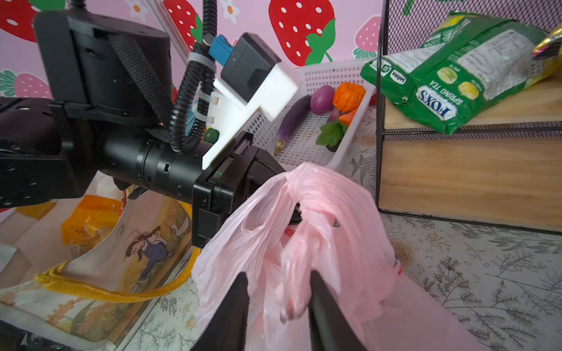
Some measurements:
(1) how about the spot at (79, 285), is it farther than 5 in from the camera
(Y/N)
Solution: Y.
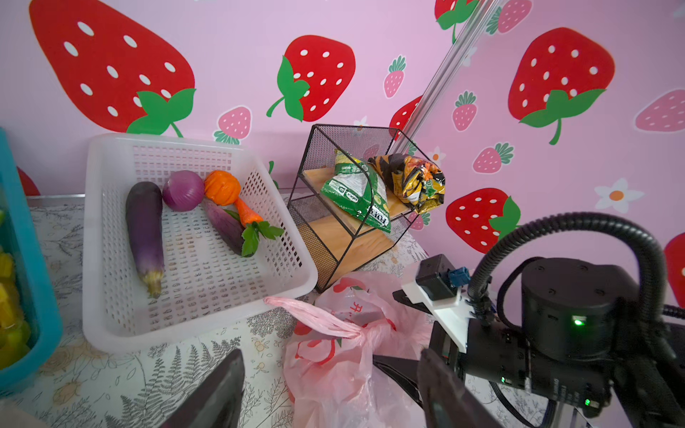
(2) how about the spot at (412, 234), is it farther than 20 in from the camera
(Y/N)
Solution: Y.
